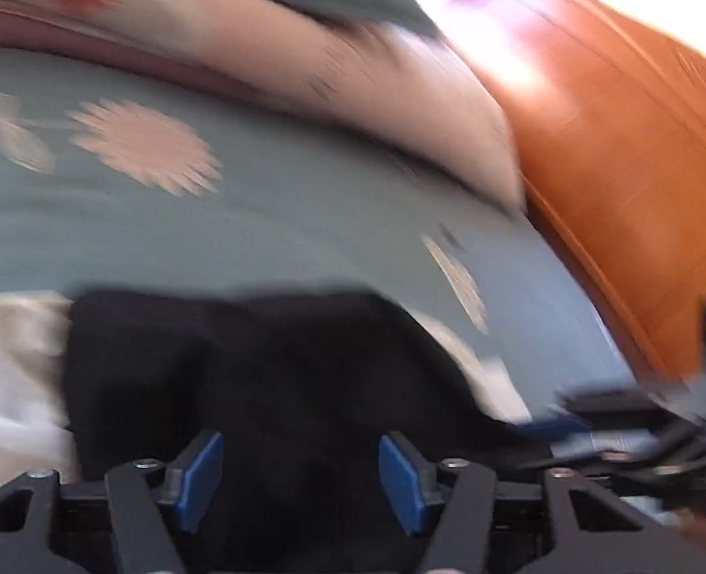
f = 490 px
A string stretched from the spot at pixel x=403, y=145 to the spot at pixel x=115, y=85 would measure 459 mm.
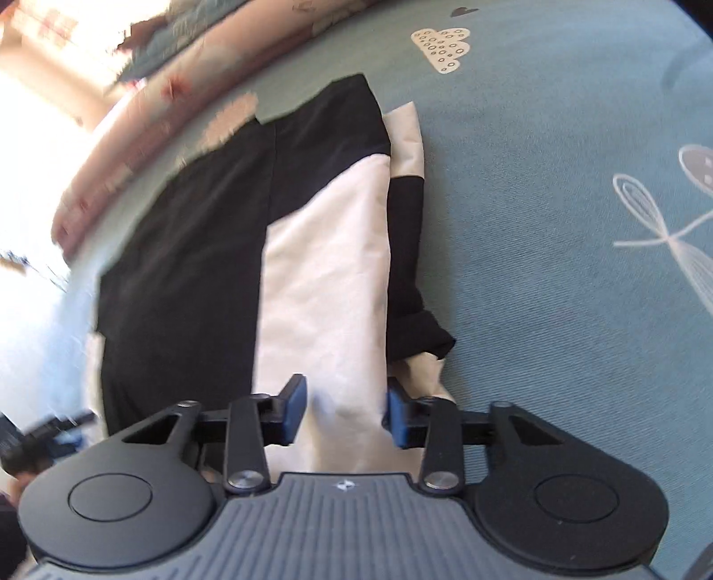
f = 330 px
A string stretched from the spot at pixel x=368, y=538 to the spot at pixel x=507, y=276 would measure 173 mm.
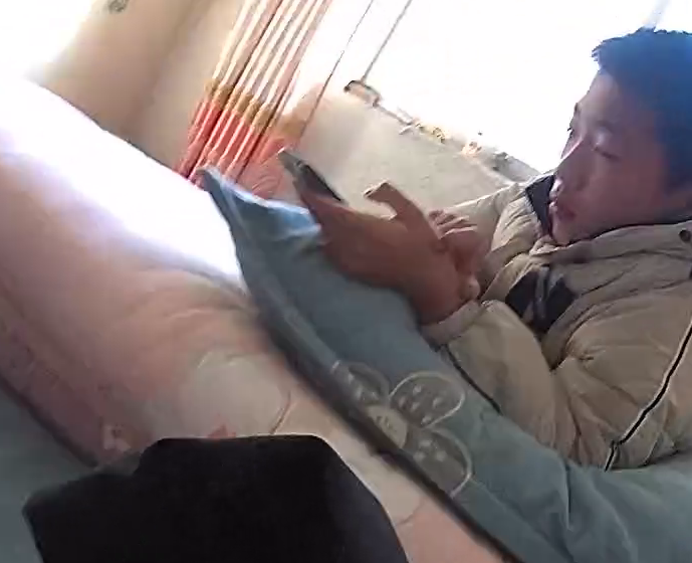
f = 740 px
A string stretched from the spot at pixel x=574, y=315 to the spot at pixel x=441, y=178 would measure 1450 mm.
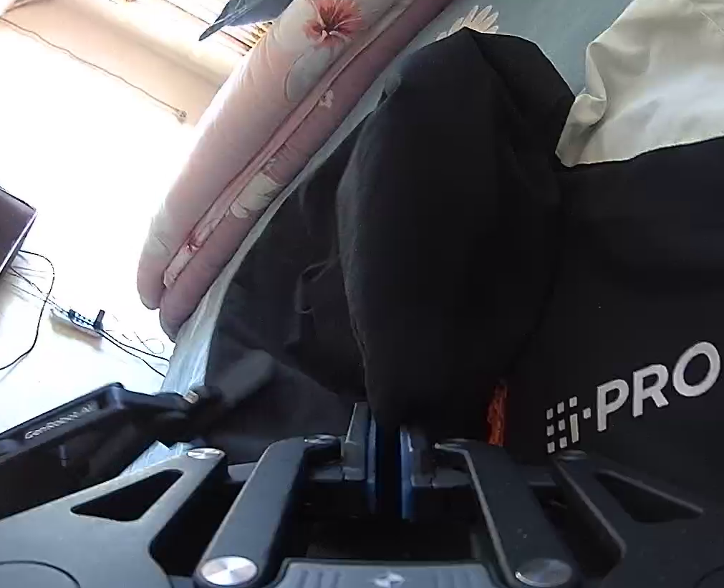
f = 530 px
A string stretched from the spot at pixel x=125, y=61 to the spot at pixel x=85, y=145 would measure 594 mm.
